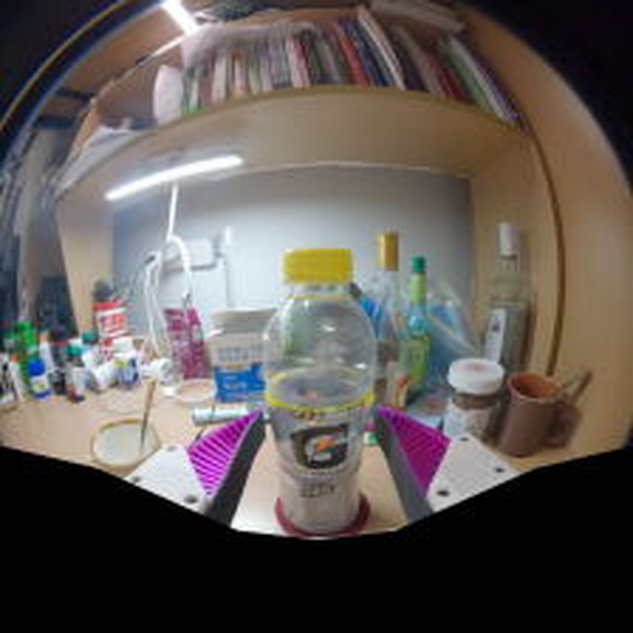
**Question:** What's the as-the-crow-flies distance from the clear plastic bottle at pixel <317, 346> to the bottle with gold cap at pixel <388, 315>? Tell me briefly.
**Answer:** Around 8.7 inches.

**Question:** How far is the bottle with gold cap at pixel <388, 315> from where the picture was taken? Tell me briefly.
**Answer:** Looks like 13.0 inches.

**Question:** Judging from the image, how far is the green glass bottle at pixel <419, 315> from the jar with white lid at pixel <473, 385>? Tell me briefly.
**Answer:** Just about 6.0 inches.

